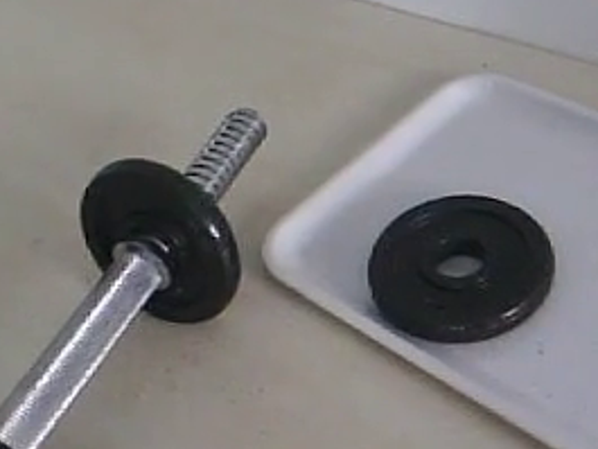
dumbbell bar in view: 1
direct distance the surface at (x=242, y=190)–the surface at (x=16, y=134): 7.0 inches
